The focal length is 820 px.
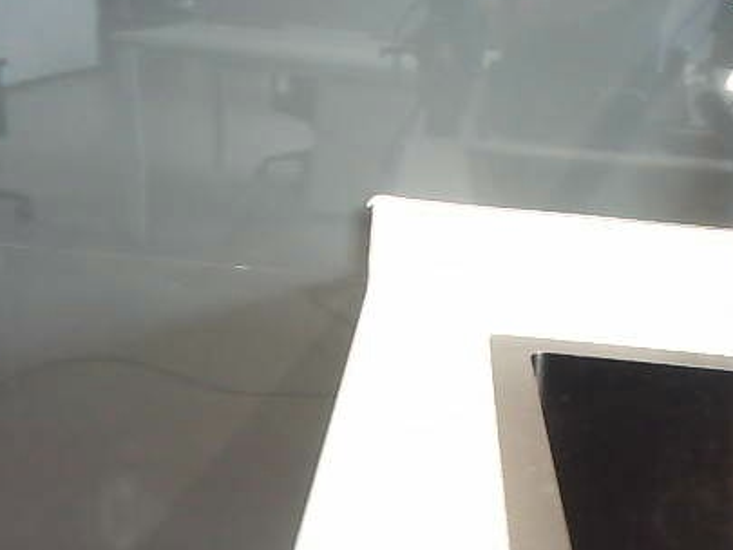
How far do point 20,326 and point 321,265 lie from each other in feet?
0.81

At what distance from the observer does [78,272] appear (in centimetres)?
66.2

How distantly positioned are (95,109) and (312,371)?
0.841 ft

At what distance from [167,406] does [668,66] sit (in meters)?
0.47

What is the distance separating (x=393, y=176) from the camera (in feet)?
2.06

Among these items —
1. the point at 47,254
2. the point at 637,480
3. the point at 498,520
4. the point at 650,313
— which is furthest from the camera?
the point at 47,254

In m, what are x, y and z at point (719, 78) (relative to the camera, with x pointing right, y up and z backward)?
(0.255, 0.142, -0.589)

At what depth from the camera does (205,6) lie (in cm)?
60.0

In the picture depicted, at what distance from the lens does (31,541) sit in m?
0.74

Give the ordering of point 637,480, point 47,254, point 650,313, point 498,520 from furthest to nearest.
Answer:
point 47,254 → point 650,313 → point 637,480 → point 498,520

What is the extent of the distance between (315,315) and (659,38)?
1.078 feet

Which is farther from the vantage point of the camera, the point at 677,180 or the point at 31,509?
the point at 31,509

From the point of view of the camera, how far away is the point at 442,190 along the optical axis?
2.064ft

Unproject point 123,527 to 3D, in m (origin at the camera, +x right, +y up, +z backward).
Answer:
(-0.212, -0.222, -0.729)

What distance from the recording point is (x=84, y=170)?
63.8 cm

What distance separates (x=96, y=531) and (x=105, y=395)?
0.13 m

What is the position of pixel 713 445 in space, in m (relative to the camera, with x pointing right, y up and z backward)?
(0.215, -0.106, -0.494)

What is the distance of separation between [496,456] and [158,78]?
401mm

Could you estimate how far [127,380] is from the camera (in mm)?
686

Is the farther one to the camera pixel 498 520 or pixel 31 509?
pixel 31 509

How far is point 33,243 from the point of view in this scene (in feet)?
2.16

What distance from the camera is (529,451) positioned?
35.8 centimetres
